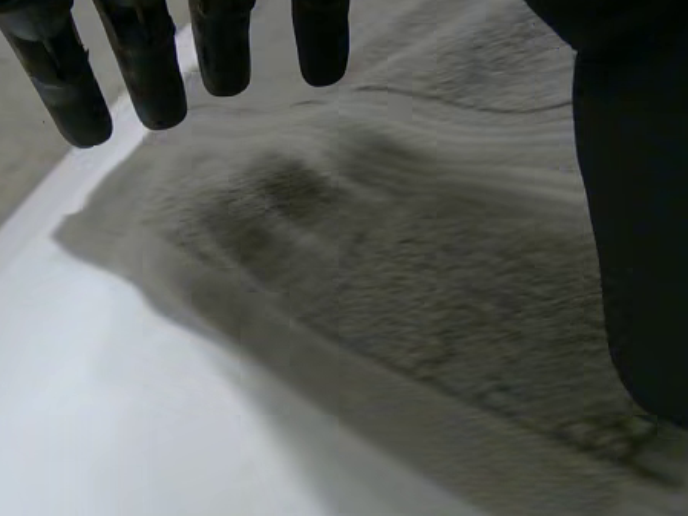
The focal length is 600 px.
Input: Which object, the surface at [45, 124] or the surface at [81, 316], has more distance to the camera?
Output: surface at [45, 124]
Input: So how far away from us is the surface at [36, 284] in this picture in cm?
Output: 36.8
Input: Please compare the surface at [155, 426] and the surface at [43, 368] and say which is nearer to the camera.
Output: surface at [155, 426]
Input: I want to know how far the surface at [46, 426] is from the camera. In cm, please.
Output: 24.6
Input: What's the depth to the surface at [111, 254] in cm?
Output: 31.5
